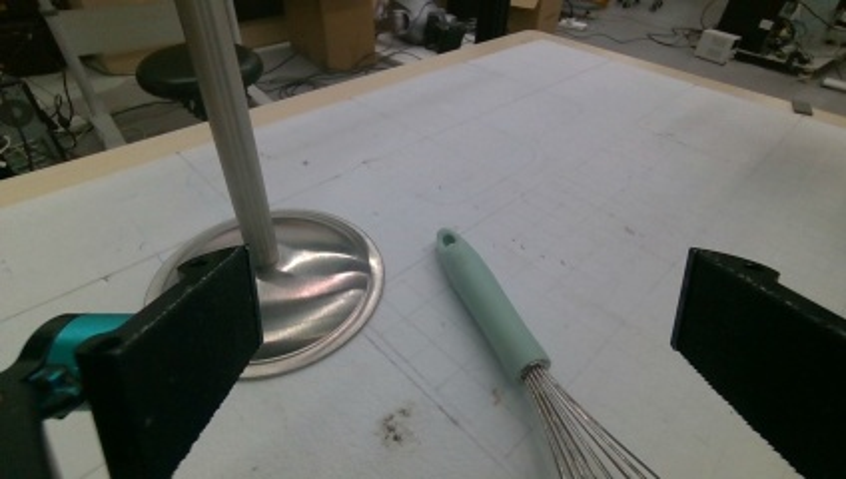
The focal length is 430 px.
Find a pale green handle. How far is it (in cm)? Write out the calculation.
Position in the image: (473, 282)
Edges: (471, 313), (503, 292)
Apparent span = √((503 - 471)² + (313 - 292)²) = 38 px
Physical span ≈ 2.2 cm
Distance from the camera = focal length × physical span / apparent span = 430 × 2.2 / 38 = 24.9 cm
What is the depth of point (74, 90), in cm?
185.5
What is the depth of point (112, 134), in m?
1.526
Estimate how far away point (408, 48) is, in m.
2.368
